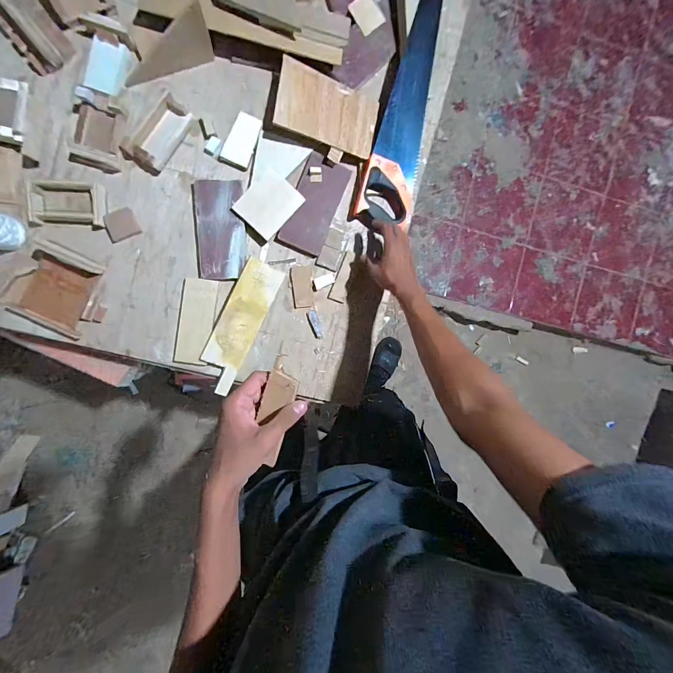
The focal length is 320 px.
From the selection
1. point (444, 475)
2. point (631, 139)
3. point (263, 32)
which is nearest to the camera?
point (444, 475)

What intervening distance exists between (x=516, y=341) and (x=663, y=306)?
0.67m

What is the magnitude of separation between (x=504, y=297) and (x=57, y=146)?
1.50 meters

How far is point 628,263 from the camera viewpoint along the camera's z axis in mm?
1465

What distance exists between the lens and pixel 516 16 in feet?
4.34

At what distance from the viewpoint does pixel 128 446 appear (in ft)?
4.69

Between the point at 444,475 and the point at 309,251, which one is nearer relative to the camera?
the point at 444,475

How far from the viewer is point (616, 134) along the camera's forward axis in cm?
144.3

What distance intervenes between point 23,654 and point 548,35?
11.504 feet

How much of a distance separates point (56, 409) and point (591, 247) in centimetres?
240.2

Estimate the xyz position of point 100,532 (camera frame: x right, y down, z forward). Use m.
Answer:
(-1.113, 0.926, 1.523)

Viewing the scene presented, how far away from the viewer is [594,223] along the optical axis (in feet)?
4.67

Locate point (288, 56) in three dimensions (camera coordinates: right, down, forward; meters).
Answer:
(-0.092, -0.536, 0.617)

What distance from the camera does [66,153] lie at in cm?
60.9

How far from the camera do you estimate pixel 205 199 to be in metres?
0.64

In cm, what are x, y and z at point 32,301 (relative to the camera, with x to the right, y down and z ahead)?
(-57.2, -6.5, 60.6)

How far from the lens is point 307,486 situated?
1.413ft

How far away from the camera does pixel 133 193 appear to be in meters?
0.63

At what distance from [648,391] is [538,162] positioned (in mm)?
1242

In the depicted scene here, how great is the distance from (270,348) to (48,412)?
1259 mm

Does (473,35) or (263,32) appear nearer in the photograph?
(263,32)

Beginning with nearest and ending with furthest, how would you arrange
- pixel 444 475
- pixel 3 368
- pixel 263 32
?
pixel 444 475 < pixel 263 32 < pixel 3 368
